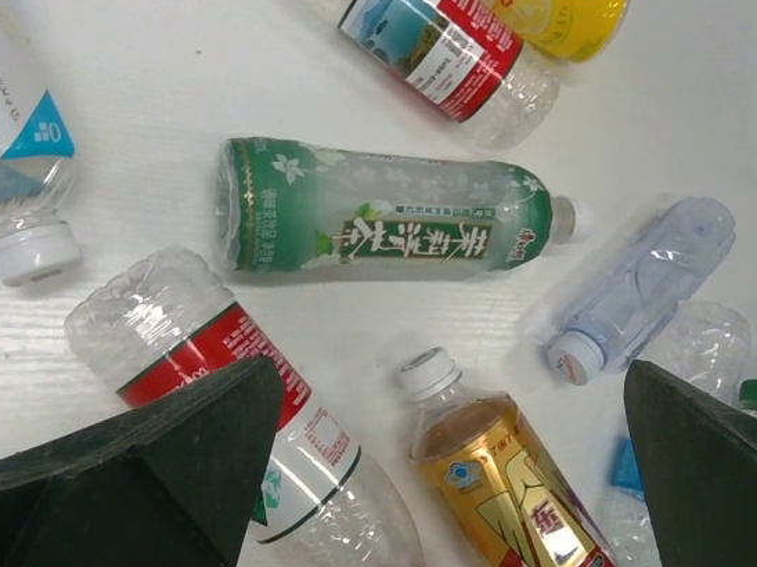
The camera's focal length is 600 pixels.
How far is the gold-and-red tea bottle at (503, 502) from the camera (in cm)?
31.6
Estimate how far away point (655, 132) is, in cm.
49.4
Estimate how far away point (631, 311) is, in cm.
38.4
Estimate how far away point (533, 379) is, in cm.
39.8
